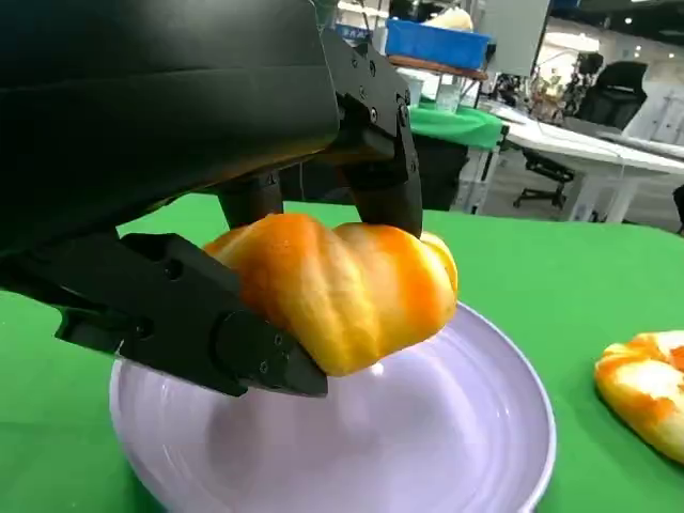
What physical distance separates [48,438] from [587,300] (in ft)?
1.243

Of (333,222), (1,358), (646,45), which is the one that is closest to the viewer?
(1,358)

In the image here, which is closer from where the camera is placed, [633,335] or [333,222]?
[633,335]

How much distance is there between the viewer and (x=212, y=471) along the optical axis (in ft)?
0.525

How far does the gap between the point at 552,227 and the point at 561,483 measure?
43.0cm

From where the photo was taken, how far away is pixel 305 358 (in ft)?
0.387

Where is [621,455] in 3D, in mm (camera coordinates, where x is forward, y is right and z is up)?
(201, 133, -96)

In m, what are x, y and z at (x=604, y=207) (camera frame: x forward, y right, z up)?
(2.054, 1.263, 0.248)

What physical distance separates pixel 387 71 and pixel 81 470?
18.0cm

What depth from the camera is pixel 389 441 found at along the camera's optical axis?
187 millimetres

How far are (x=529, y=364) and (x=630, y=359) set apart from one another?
0.073m

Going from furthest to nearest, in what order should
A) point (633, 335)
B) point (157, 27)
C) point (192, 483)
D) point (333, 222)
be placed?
point (333, 222)
point (633, 335)
point (192, 483)
point (157, 27)

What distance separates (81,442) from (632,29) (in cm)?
608.8

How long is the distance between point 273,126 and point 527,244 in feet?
1.491

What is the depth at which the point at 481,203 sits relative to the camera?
1015 mm

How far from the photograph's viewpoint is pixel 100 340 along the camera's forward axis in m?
0.084

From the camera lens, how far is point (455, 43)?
0.952 meters

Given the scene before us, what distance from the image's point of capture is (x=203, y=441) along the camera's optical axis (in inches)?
6.72

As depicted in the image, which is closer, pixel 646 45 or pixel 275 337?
pixel 275 337

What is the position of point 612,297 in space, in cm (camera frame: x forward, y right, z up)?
(37.1, 23.6, -3.5)

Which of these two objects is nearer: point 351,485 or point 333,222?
point 351,485

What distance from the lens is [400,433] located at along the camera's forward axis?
0.630ft

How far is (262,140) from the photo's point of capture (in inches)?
2.90
